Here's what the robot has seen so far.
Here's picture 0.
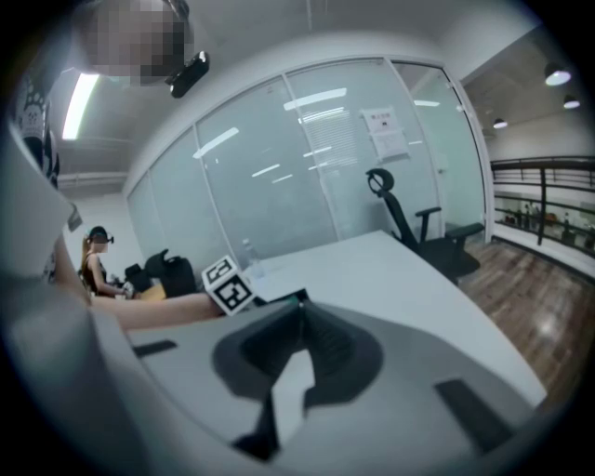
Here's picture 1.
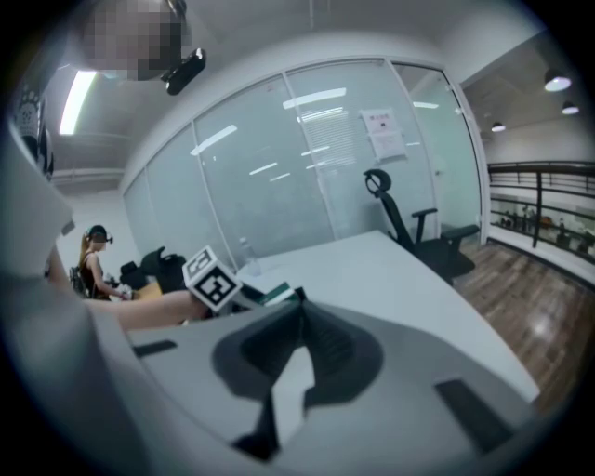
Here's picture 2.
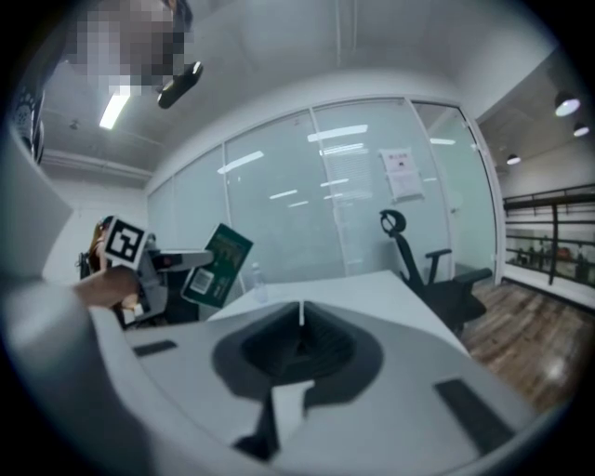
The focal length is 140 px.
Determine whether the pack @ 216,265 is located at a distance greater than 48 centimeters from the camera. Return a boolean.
False
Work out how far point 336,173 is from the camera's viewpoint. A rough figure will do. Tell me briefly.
The camera is separated from point 336,173 by 117 centimeters.
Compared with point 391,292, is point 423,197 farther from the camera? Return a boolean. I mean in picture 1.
True
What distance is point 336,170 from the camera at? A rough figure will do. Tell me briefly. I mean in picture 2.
In camera coordinates, point 336,170 has a depth of 117 centimeters.
